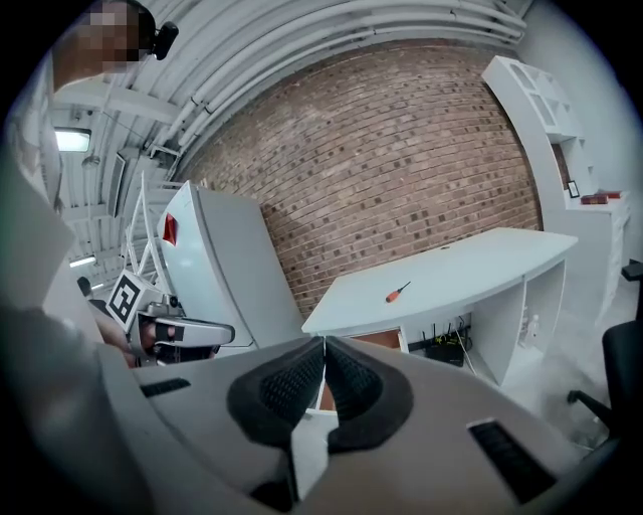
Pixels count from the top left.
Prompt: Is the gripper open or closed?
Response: The gripper is closed, with its fingertips touching.

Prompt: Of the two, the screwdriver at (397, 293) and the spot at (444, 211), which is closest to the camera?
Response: The screwdriver at (397, 293).

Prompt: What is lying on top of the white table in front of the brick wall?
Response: A screwdriver with an orange-red handle

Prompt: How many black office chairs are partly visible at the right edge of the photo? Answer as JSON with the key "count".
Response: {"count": 1}

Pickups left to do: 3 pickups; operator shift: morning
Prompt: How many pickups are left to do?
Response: 3 pickups

